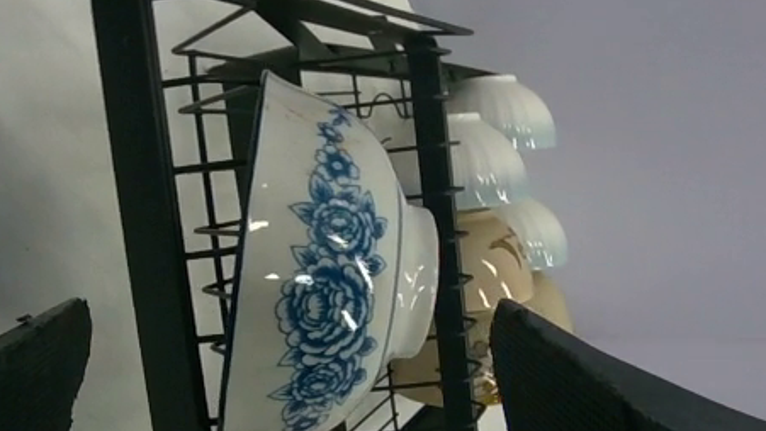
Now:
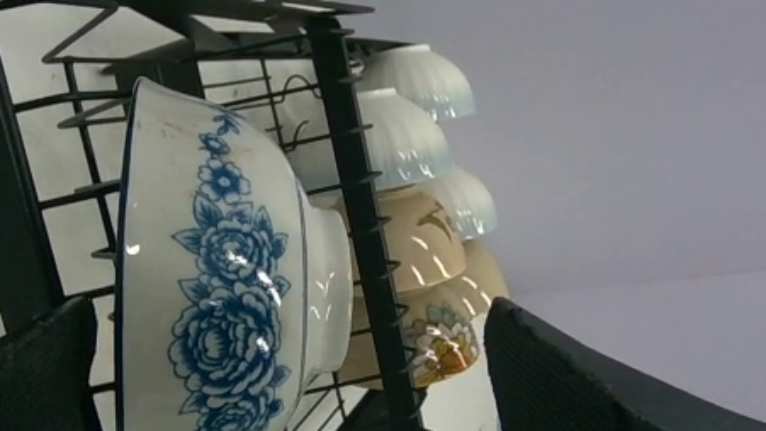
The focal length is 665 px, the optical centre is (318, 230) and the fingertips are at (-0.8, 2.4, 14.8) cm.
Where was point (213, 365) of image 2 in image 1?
[312, 326]
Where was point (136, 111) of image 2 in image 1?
[265, 96]
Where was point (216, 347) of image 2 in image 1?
[317, 309]
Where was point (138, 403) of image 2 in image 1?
[244, 351]
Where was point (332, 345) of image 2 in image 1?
[413, 332]
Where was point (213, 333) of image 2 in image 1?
[316, 296]
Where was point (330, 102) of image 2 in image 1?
[420, 116]
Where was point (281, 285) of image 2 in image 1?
[378, 263]
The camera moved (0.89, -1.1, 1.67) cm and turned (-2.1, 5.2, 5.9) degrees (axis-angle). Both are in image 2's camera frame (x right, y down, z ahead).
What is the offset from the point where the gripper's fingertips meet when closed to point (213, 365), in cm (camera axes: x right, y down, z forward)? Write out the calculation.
Match in image 1: (312, 326)
Lens distortion: small
With the camera's turn undone = (312, 326) rotated by (2.1, -5.2, -5.9) degrees = (260, 305)
Disparity in y = 305 - 365 = -60 px
Pixels from centre = 305 - 230 = 75 px
Depth = (focal length * move down - pixels from centre * move ahead) / disparity = (665 * (-1.1) - 75 * 1.67) / (-60) = (-731.5 - 125.25) / (-60) = -856.75 / (-60) = 14.3 cm
Right of the camera = (x - centre x) * depth / focal length = (213 - 318) * 14.3 / 665 = -2.3 cm
Down from the camera = (y - centre y) * depth / focal length = (365 - 230) * 14.3 / 665 = 2.9 cm
Offset = (right, down, depth) - fingertips = (-2.3, 2.9, 14.3) - (-0.8, 2.4, 14.8) = (-1.5, 0.5, -0.5) cm
Between the fingers? yes
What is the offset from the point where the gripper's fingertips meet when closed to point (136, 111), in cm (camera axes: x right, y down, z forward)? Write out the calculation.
Match in image 1: (265, 96)
Lens distortion: small
With the camera's turn undone = (265, 96) rotated by (2.1, -5.2, -5.9) degrees = (188, 78)
Disparity in x = 188 - 136 = 52 px
Pixels from centre = 188 - 318 = -130 px
Depth = (focal length * move right - pixels from centre * move ahead) / disparity = (665 * 0.89 - (-130) * 1.67) / 52 = (591.85 - (-217.1)) / 52 = 808.95 / 52 = 15.6 cm
Right of the camera = (x - centre x) * depth / focal length = (136 - 318) * 15.6 / 665 = -4.3 cm
Down from the camera = (y - centre y) * depth / focal length = (111 - 230) * 15.6 / 665 = -2.8 cm
Offset = (right, down, depth) - fingertips = (-4.3, -2.8, 15.6) - (-0.8, 2.4, 14.8) = (-3.5, -5.2, 0.8) cm
Between the fingers? no
